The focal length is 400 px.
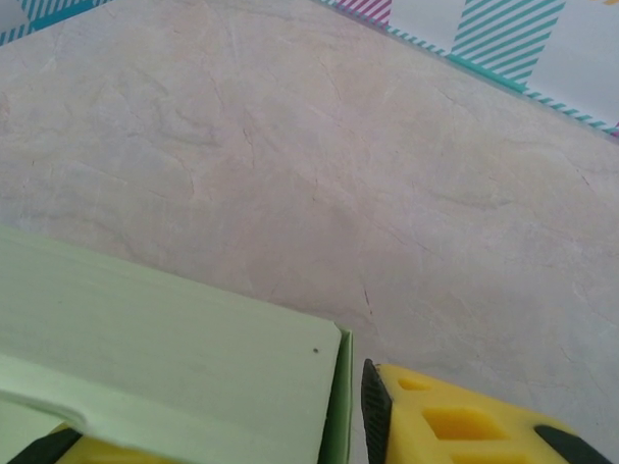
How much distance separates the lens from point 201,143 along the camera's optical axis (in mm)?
355

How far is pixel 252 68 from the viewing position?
41.8 cm

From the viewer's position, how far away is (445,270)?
0.276m

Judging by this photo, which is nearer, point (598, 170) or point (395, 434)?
point (395, 434)

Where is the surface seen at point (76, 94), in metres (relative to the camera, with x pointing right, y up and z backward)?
(-0.238, 0.141, -0.402)

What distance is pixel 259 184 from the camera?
326 mm

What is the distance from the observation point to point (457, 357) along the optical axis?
0.242 meters

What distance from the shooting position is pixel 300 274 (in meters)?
0.277

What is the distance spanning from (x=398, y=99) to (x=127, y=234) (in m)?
0.270

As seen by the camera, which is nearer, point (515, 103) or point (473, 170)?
point (473, 170)

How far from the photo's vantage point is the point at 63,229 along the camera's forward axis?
0.996ft

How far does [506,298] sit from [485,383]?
0.060 m

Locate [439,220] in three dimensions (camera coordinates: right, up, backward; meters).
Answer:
(0.096, 0.008, -0.300)

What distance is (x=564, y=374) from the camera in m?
0.235

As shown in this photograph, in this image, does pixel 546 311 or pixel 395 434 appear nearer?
pixel 395 434

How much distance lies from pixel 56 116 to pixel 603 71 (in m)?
0.501

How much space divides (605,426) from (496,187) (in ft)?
0.567

